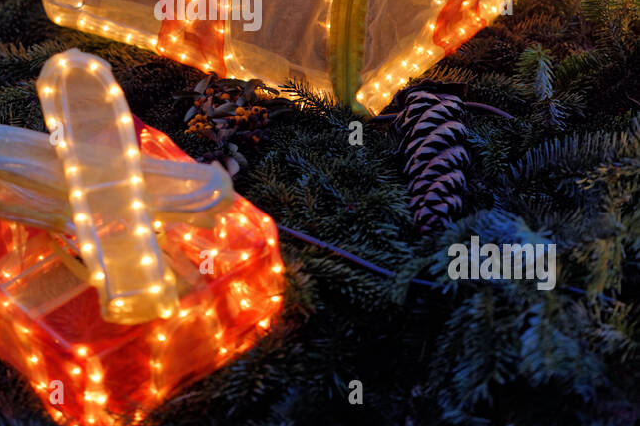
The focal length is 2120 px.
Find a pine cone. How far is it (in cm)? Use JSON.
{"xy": [433, 155], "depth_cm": 162.4}
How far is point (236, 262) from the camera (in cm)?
147.8
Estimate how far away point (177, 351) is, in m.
1.448
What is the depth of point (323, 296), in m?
1.517
